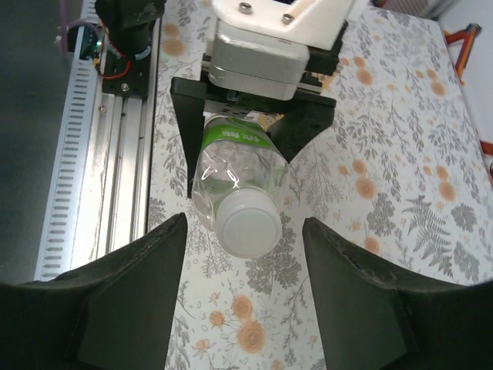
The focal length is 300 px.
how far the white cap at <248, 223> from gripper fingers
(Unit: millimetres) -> approx. 5 millimetres
